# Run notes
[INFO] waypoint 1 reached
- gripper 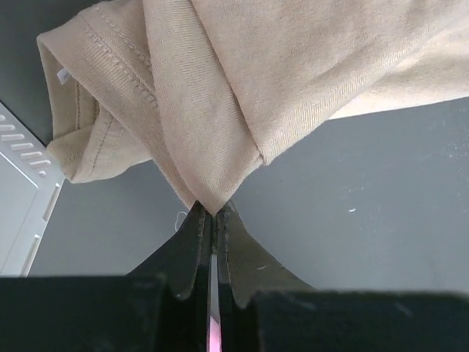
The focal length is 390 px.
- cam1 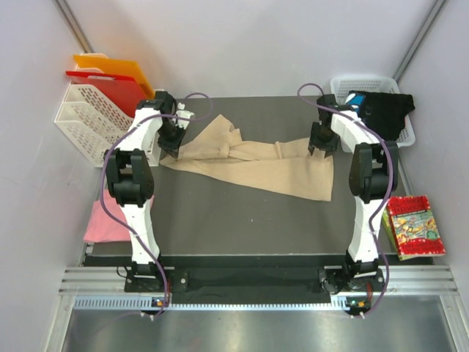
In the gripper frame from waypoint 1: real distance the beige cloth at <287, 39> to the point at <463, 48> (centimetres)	9.4
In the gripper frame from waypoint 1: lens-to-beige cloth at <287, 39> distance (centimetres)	13.5
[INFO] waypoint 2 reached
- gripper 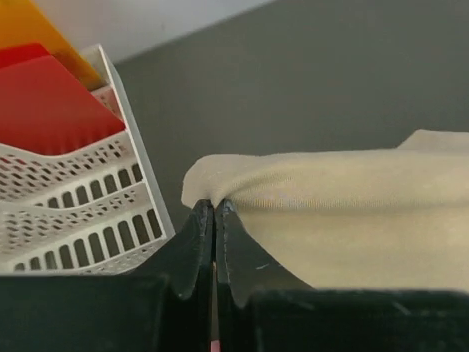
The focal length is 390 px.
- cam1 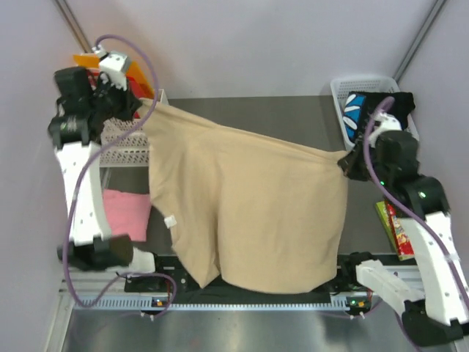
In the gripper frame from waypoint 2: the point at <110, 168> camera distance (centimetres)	61.3
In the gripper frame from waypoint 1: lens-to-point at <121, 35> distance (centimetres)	13.9
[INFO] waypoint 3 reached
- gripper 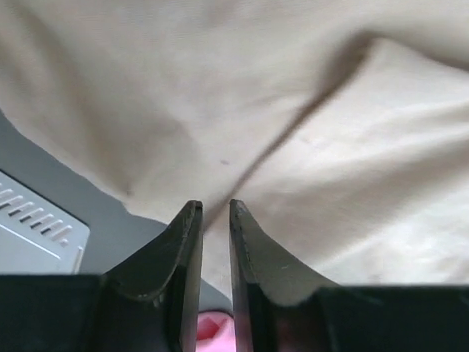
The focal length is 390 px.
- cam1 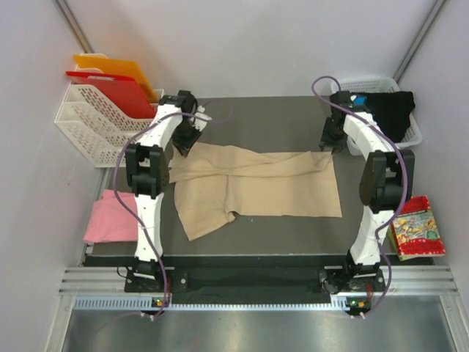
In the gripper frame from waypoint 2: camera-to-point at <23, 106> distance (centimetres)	40.1
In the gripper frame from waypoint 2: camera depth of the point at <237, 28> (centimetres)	69.8
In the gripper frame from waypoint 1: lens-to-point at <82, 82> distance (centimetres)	14.0
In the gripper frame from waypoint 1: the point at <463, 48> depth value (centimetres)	17.6
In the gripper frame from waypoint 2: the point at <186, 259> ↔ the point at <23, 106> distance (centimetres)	39.0
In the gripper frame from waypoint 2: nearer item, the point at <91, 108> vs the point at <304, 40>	point at <91, 108>
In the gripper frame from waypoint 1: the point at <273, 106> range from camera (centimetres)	13.3
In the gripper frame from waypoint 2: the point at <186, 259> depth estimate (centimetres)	8.9
